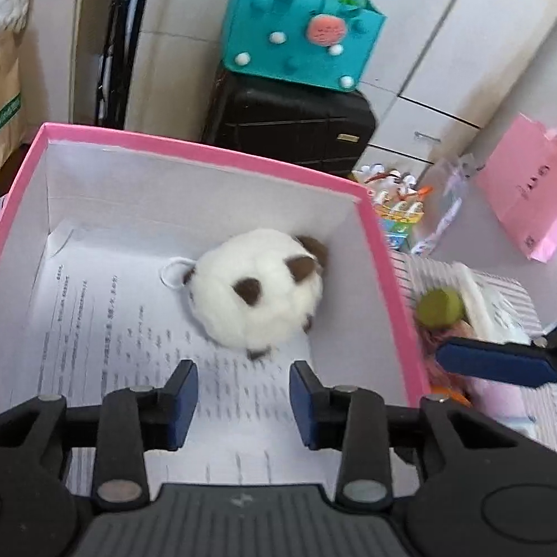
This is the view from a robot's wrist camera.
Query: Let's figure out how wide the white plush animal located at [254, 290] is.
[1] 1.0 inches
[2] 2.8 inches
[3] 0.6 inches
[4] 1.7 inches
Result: [2]
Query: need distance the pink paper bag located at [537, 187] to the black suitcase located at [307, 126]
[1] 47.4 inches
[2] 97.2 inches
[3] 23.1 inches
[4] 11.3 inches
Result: [3]
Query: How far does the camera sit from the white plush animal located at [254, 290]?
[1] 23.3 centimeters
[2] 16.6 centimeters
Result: [1]
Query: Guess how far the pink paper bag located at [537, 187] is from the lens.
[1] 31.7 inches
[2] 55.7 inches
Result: [1]
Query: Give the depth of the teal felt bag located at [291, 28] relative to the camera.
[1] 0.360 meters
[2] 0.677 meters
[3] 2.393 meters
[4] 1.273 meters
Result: [2]
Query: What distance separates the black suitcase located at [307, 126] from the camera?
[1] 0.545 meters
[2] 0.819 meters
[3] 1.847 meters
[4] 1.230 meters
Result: [2]
